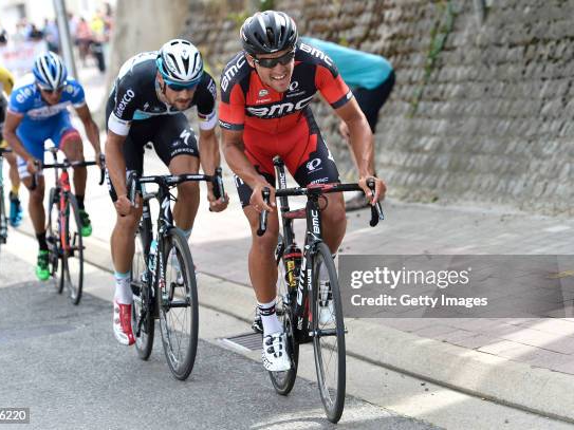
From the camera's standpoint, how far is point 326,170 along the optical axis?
435 inches

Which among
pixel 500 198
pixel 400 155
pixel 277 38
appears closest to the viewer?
pixel 277 38

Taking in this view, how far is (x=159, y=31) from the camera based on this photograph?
39023mm

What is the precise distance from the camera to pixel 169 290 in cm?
1230

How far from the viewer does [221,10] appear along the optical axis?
35840 mm

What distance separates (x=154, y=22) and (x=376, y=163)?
1523 cm

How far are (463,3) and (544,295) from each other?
10618 millimetres

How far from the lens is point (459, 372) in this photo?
35.7 ft

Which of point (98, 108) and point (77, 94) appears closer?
point (77, 94)

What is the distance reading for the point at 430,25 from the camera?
24.1 metres

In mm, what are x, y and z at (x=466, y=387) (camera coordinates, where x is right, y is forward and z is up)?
(952, 10581, -913)

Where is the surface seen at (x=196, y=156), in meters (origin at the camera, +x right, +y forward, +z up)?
(-0.61, 13.41, 0.39)

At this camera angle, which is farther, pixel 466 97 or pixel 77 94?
pixel 466 97

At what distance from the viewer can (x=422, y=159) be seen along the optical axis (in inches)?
903

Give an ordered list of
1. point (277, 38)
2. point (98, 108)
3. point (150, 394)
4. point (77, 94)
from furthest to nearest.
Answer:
point (98, 108)
point (77, 94)
point (150, 394)
point (277, 38)

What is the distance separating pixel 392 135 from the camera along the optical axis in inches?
960

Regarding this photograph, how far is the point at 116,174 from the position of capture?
12317 mm

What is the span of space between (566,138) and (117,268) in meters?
7.33

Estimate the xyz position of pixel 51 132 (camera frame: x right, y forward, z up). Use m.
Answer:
(-2.13, 18.04, 0.75)

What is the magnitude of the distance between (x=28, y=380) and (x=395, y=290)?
3171 millimetres

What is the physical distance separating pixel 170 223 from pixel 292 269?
159 cm

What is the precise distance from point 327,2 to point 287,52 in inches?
759

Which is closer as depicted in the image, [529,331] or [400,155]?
[529,331]
